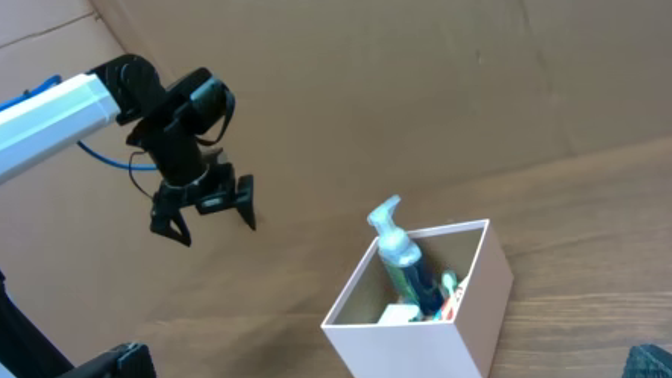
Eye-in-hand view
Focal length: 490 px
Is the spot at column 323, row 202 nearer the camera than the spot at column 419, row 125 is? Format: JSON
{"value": false}
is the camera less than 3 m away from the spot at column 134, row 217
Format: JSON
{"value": true}
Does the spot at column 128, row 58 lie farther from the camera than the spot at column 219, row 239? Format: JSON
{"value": false}
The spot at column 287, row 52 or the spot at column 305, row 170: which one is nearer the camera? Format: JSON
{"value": "spot at column 287, row 52"}
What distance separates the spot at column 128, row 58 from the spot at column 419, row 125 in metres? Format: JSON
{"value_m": 0.59}
